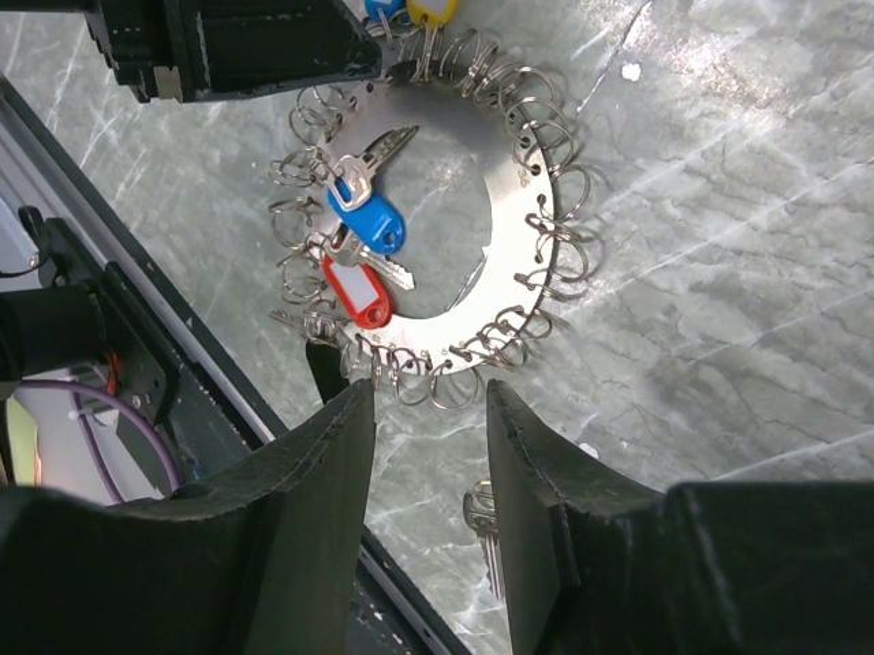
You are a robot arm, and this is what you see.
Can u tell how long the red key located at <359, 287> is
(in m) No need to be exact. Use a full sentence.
Measured along its longest side, the red key located at <359, 287> is about 0.04m.
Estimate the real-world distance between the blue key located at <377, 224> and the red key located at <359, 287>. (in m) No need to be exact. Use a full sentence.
Taking depth into account, the blue key located at <377, 224> and the red key located at <359, 287> are 0.03m apart.
